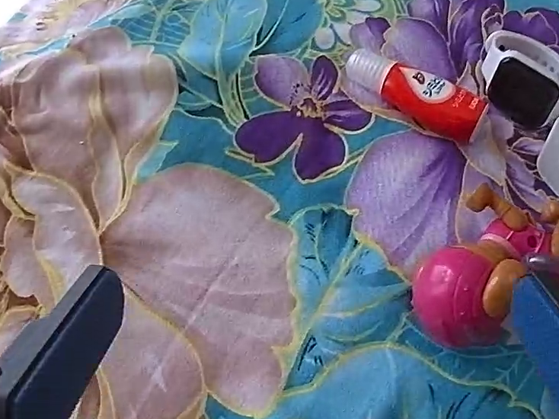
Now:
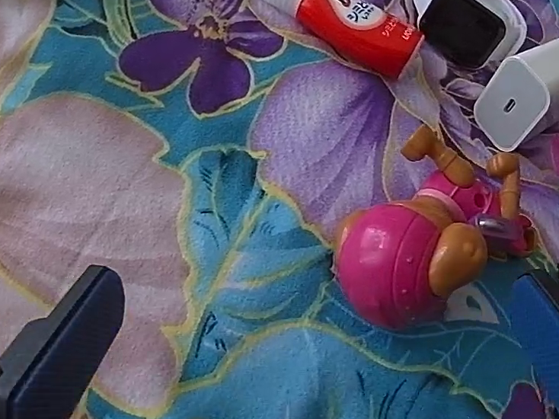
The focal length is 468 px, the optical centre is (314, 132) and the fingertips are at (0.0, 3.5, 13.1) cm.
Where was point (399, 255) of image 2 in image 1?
[458, 285]
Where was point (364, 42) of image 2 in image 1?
[438, 113]
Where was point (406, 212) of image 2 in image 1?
[465, 251]
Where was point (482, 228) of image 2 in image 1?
[531, 264]
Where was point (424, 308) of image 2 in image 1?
[482, 331]
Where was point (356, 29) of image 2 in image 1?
[431, 103]
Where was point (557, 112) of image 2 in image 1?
out of view
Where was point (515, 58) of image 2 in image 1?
out of view
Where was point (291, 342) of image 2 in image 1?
[375, 359]
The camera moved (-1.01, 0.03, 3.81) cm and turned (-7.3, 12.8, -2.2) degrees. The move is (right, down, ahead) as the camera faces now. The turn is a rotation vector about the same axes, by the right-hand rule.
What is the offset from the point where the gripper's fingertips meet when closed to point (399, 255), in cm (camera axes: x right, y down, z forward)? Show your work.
In image 1: (458, 285)
Lens distortion: too large to triangulate
Depth by eye ≈ 11.9 cm
Right of the camera = (x − centre x) × depth / focal length = (399 − 314) × 11.9 / 468 = 2.2 cm
Down from the camera = (y − centre y) × depth / focal length = (255 − 132) × 11.9 / 468 = 3.1 cm
From the fingertips = (right, down, depth) − fingertips = (2.2, 3.1, 11.9) − (0.0, 3.5, 13.1) = (2.2, -0.4, -1.2) cm
Would closing now pinch that exact spot? maybe
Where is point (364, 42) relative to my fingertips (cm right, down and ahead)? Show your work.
In image 1: (438, 113)
Lens distortion: too large to triangulate
Depth by eye ≈ 18.7 cm
Right of the camera = (x − centre x) × depth / focal length = (364 − 314) × 18.7 / 468 = 2.0 cm
Down from the camera = (y − centre y) × depth / focal length = (42 − 132) × 18.7 / 468 = -3.6 cm
From the fingertips = (right, down, depth) − fingertips = (2.0, -3.6, 18.7) − (0.0, 3.5, 13.1) = (2.0, -7.1, 5.6) cm
Would closing now pinch that exact spot? no
